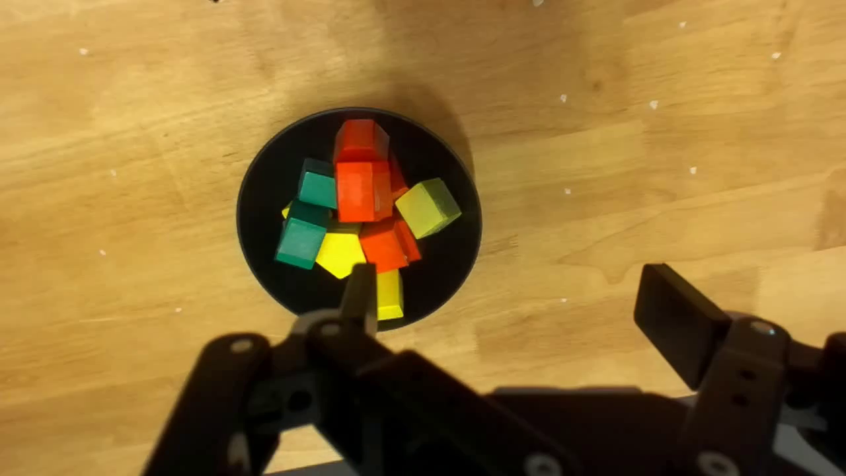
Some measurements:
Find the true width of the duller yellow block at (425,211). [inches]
It measures about 1.6 in.
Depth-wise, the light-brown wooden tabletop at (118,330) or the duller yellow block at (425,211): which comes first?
Looks like the duller yellow block.
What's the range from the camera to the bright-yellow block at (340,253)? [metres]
It's about 0.366 m away.
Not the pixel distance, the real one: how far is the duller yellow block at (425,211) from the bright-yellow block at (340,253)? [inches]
That's roughly 2.8 in.
